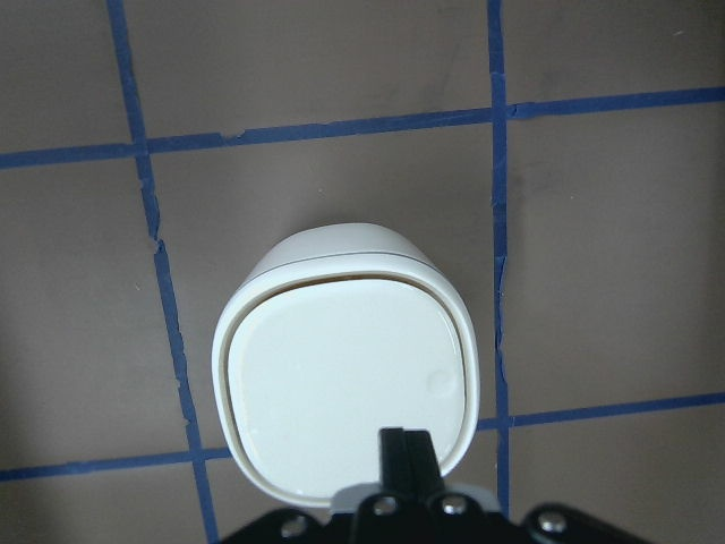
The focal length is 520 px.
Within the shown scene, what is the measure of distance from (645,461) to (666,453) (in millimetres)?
19

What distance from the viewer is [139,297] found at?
0.378 m

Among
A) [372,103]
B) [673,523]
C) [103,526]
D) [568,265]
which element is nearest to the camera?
[372,103]

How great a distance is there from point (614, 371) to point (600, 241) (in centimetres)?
10.8

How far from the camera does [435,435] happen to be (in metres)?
0.266

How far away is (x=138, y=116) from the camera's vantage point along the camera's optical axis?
34.5 centimetres

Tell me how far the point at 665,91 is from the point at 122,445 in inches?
18.88

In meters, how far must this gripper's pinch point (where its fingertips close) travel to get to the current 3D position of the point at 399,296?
0.098

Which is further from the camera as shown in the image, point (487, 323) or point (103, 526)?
point (103, 526)

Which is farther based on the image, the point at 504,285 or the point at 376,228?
the point at 504,285

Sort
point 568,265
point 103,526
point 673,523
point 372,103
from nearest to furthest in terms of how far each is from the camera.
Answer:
point 372,103
point 568,265
point 103,526
point 673,523

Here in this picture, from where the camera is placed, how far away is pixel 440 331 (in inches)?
9.91

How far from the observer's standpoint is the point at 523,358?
1.343ft

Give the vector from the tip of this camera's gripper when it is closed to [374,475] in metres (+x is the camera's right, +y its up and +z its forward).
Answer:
(-0.008, -0.047, 0.112)

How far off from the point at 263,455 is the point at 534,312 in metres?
0.233

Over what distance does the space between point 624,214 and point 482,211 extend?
10.6 centimetres

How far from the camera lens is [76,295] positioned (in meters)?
0.375

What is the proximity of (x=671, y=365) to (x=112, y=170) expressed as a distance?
444mm

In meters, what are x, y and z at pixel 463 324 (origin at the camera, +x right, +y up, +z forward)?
(0.046, -0.027, 0.253)

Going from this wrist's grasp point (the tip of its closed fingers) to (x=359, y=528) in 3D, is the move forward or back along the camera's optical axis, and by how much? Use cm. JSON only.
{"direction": "back", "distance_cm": 5.3}

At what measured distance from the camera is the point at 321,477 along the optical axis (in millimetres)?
270

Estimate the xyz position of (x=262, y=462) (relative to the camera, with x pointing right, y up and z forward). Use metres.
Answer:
(-0.054, -0.098, 0.264)

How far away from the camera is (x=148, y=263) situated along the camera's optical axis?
372 mm

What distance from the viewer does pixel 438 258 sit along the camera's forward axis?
0.384 m

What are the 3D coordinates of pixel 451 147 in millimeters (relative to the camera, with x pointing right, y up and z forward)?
(57, 84, 363)

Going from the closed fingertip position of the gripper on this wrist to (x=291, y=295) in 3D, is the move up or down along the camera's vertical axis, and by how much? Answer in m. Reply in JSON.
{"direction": "up", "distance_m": 0.048}

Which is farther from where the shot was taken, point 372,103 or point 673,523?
point 673,523
